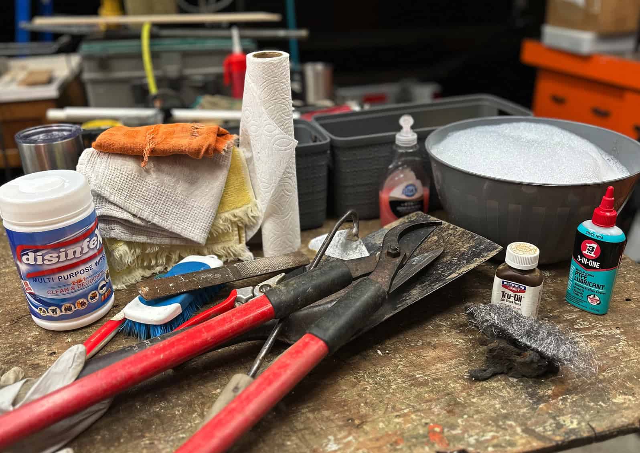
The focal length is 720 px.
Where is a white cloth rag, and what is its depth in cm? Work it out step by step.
Pixel: (155, 195)
Opposite edges: (91, 189), (219, 200)
Span in the image = sqrt((219 - 91)^2 + (200 - 189)^2) = 128 px
Physical span ≈ 16.9 cm
Depth = focal length * physical span / span in the image = 720 * 16.9 / 128 = 95.1 cm
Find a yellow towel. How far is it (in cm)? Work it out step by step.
Pixel: (216, 243)
Opposite edges: (111, 280), (255, 198)
Span in the image = sqrt((255 - 111)^2 + (280 - 198)^2) = 166 px
Physical span ≈ 22.8 cm
Depth = focal length * physical span / span in the image = 720 * 22.8 / 166 = 98.9 cm
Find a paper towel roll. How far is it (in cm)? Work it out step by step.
Pixel: (270, 148)
Opposite edges: (263, 50), (278, 254)
Span in the image = sqrt((278 - 263)^2 + (254 - 50)^2) = 205 px
Physical span ≈ 27.4 cm
Depth = focal length * physical span / span in the image = 720 * 27.4 / 205 = 96.2 cm
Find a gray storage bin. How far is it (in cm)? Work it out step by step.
Pixel: (379, 140)
Opposite edges: (331, 174), (500, 98)
Span in the image = sqrt((500 - 331)^2 + (174 - 98)^2) = 185 px
Physical span ≈ 29.1 cm
Depth = focal length * physical span / span in the image = 720 * 29.1 / 185 = 113.3 cm
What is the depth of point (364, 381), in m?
0.795
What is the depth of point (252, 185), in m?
1.010
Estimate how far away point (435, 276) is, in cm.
89.4
